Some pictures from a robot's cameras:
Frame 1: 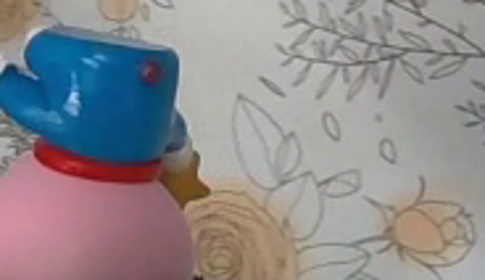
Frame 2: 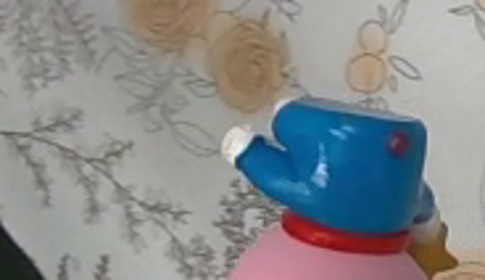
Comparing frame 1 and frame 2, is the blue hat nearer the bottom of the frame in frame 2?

Yes.

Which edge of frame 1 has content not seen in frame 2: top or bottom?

Bottom.

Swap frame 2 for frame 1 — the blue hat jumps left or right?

Left.

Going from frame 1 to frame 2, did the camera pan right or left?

Left.

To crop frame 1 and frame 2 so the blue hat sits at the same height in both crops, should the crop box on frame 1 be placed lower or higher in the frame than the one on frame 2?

Higher.

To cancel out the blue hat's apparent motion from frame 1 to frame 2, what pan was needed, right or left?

Right.

